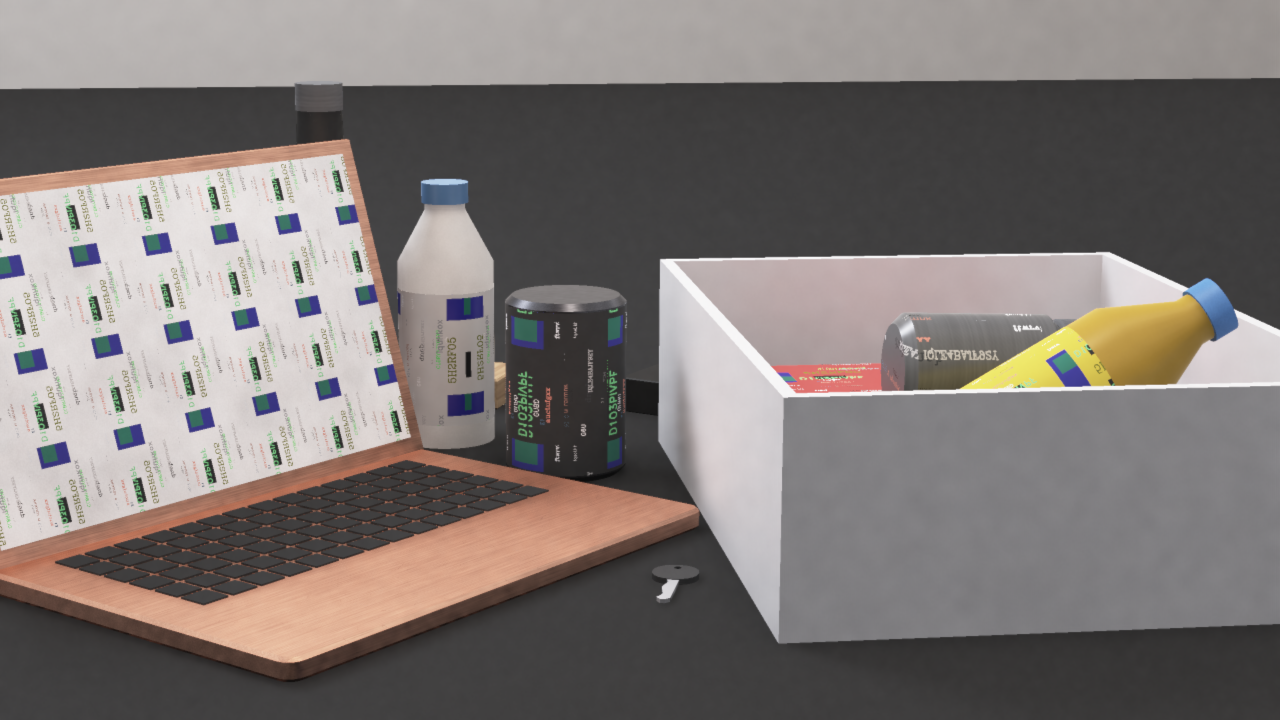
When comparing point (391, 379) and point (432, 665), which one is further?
point (391, 379)

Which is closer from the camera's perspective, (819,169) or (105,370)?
(105,370)

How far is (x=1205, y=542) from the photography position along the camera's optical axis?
1.05m

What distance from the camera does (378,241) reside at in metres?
2.24

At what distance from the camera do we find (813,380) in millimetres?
1312

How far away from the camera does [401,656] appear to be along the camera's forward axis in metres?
1.01

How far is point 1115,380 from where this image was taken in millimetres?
1080

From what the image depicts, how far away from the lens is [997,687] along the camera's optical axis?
0.98m

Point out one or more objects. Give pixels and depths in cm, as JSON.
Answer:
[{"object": "bottle", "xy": [448, 321], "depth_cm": 138.0}, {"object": "key", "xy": [673, 579], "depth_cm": 112.1}]

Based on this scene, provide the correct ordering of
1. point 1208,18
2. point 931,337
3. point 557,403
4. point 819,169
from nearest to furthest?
point 931,337 → point 557,403 → point 819,169 → point 1208,18

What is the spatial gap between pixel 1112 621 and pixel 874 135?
230.2cm

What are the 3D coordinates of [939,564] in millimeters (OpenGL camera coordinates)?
(143, -97, -1037)

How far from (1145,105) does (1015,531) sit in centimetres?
293.2

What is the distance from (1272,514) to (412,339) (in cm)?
56.9

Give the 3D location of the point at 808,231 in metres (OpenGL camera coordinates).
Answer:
(0.181, 0.138, -2.333)

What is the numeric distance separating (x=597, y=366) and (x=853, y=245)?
975 mm

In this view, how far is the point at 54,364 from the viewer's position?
3.759 ft

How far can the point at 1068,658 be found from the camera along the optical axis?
3.334 feet
